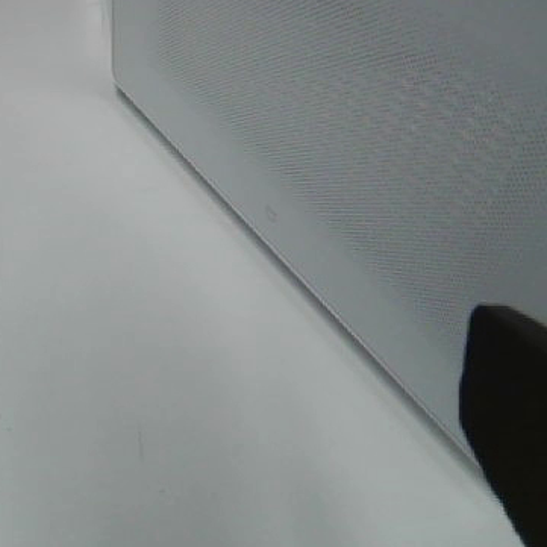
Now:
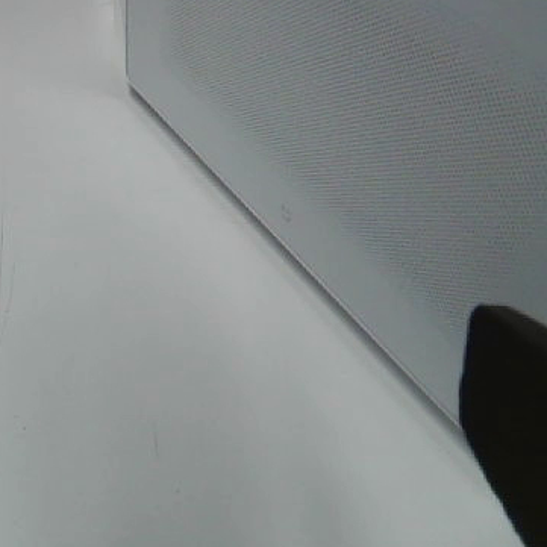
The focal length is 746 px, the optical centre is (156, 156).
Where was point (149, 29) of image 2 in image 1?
[136, 30]
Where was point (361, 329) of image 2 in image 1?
[348, 331]
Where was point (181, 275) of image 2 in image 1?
[168, 277]
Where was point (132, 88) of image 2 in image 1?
[119, 89]
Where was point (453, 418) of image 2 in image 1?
[446, 423]
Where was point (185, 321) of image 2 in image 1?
[173, 324]
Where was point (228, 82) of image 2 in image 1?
[215, 84]
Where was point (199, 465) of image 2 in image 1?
[186, 469]
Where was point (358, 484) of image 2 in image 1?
[345, 486]
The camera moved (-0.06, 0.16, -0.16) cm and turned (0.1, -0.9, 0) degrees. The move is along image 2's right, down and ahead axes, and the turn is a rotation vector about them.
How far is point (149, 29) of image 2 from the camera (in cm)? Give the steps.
Match in image 1: (136, 30)
Lens distortion: small
Corrected for the turn = (136, 30) rotated by (-0.1, 0.9, 0) degrees = (148, 31)
Parallax in y = 31 − 29 = 2 px, too small to triangulate
Estimated depth ≈ 50.9 cm
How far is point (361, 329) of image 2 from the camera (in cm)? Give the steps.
Match in image 1: (348, 331)
Lens distortion: small
Corrected for the turn = (348, 331) rotated by (-0.1, 0.9, 0) degrees = (361, 333)
Parallax in y = 333 − 329 = 4 px, too small to triangulate
Estimated depth ≈ 43.0 cm
